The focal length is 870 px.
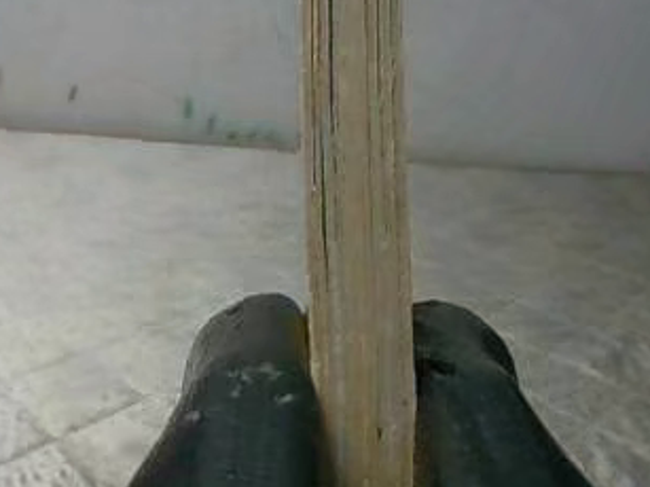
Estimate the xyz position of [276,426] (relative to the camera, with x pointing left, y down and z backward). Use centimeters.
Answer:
(0.4, 1.4, -6.7)

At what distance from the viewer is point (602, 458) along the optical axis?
2.528 feet

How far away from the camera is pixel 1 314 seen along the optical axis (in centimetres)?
87.6

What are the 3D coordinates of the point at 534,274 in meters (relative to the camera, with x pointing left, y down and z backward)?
(-0.262, 0.040, -1.095)

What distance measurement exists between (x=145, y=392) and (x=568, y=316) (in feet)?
1.647

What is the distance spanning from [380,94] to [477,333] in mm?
26

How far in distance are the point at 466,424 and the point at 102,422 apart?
0.712 meters

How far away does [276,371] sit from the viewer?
7.4cm

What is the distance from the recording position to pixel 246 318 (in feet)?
0.282

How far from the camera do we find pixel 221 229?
3.660ft

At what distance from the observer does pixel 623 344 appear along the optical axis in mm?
962

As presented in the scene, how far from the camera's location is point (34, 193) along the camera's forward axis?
1160 millimetres

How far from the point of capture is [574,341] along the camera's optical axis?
95.5 centimetres

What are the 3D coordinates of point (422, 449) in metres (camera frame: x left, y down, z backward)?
(-0.008, 0.017, -0.071)

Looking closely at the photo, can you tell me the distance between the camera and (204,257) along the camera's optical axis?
3.410ft
